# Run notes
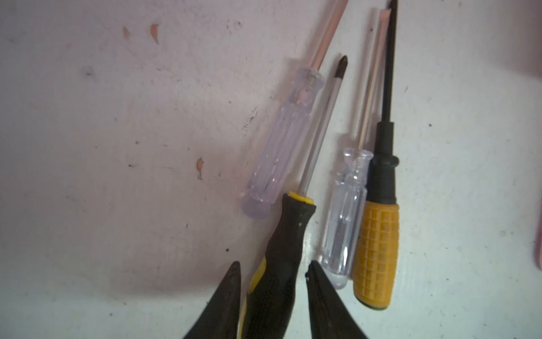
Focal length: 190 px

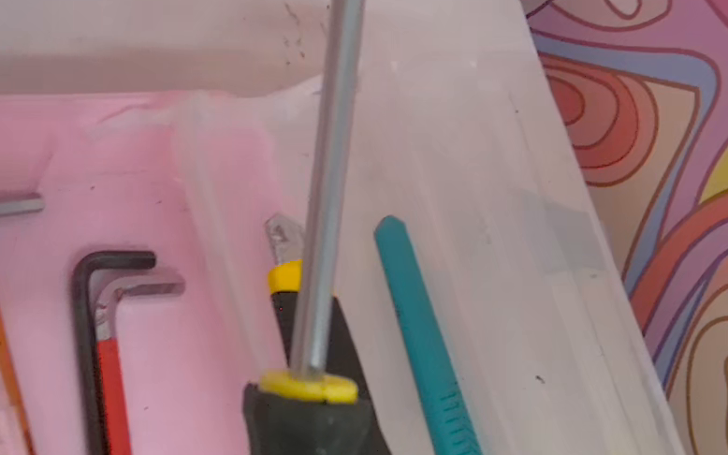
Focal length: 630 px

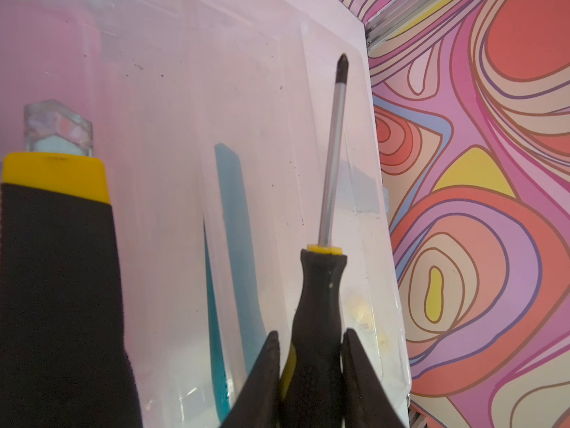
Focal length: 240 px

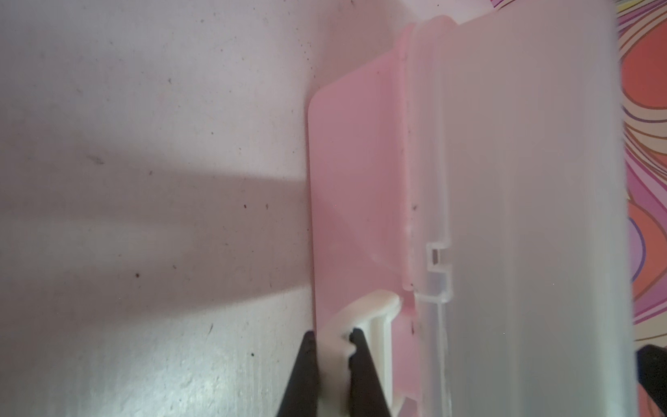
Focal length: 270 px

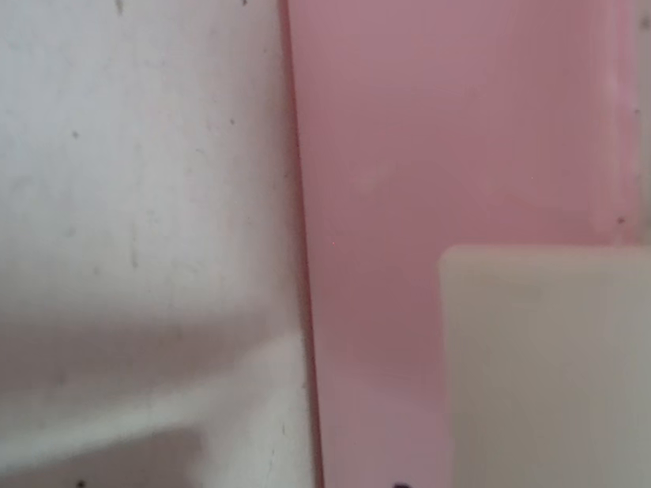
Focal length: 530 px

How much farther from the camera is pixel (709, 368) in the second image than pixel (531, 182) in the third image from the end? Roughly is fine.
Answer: 32 cm.
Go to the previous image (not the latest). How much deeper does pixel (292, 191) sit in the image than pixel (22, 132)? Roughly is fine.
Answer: About 8 cm.
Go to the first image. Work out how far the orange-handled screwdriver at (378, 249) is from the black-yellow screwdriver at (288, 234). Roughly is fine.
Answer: About 5 cm.
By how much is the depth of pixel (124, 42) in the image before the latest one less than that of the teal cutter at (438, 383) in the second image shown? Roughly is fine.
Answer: 21 cm.
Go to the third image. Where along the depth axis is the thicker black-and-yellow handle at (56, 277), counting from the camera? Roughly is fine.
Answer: About 10 cm.
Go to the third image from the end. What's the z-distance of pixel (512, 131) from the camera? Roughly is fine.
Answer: About 33 cm.
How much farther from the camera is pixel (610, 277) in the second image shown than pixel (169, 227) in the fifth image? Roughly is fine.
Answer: 26 cm.
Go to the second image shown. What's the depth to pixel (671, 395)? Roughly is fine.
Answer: About 65 cm.
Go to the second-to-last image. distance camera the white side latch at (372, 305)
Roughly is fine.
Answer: About 11 cm.
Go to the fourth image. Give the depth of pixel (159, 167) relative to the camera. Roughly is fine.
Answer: About 11 cm.
